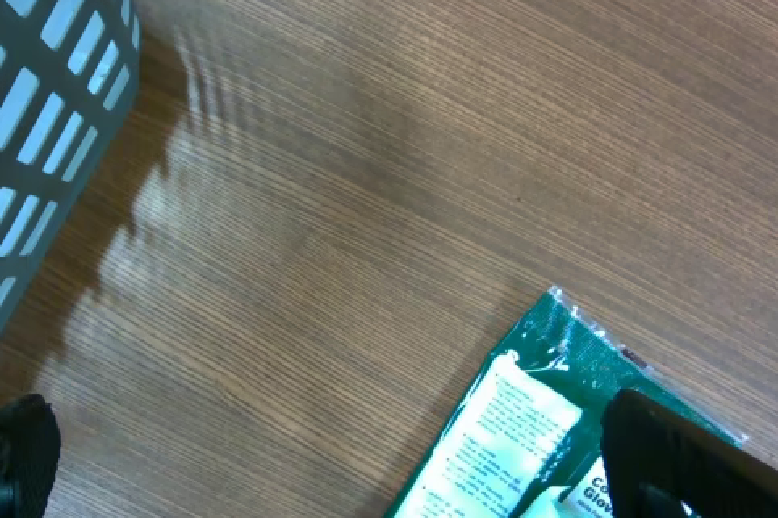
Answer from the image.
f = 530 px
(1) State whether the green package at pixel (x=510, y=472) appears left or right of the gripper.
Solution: Right for the green package at pixel (x=510, y=472).
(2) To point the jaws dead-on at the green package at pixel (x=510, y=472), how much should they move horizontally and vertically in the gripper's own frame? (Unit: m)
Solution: Go 0.093 m to the right and 0.153 m down.
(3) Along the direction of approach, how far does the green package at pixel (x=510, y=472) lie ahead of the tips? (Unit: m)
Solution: Approximately 0.117 m.
